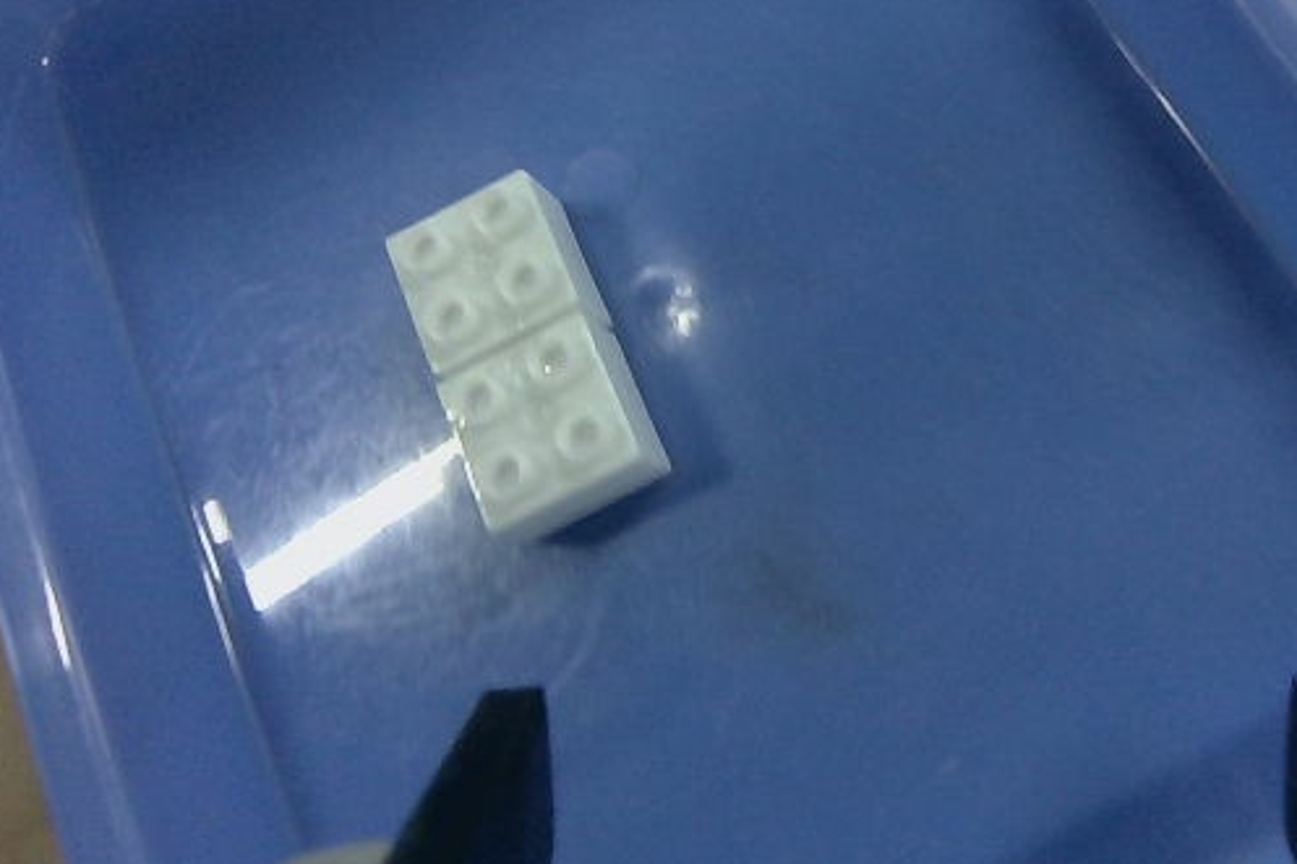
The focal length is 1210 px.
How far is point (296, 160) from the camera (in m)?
0.276
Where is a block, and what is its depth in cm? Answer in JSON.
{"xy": [551, 424], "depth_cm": 22.4}
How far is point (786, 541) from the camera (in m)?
0.229
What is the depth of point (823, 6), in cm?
26.3
